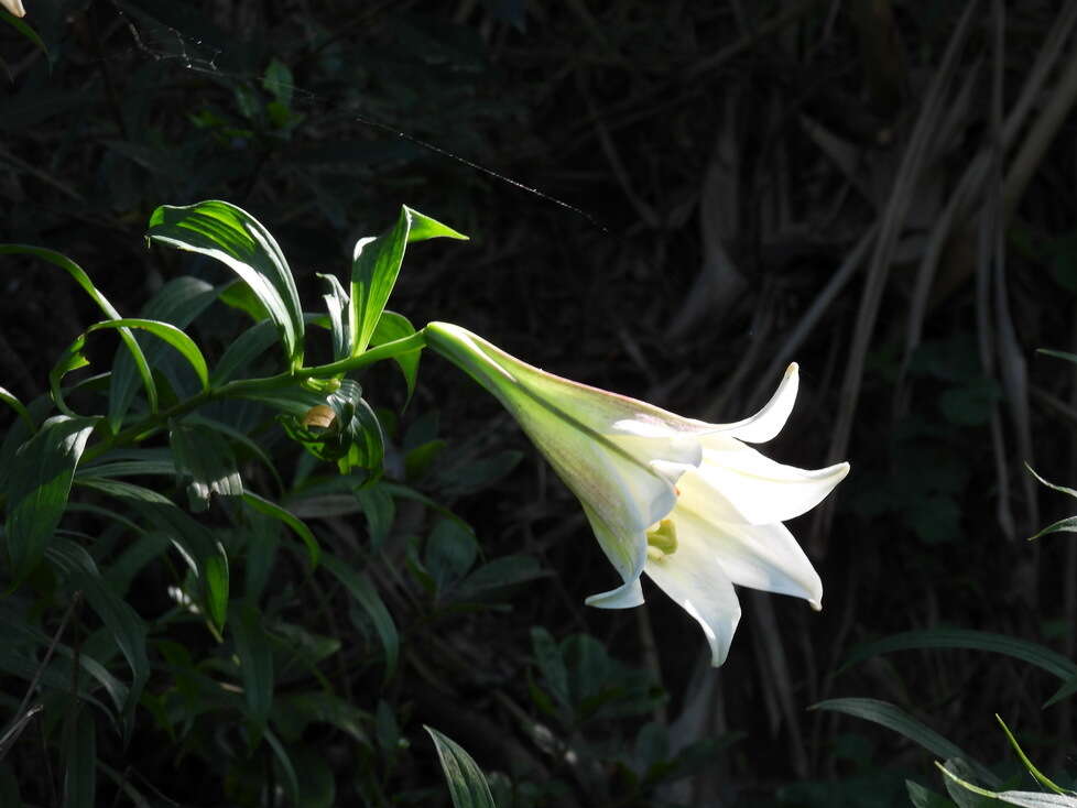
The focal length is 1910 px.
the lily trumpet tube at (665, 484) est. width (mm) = 104
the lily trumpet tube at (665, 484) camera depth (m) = 0.607
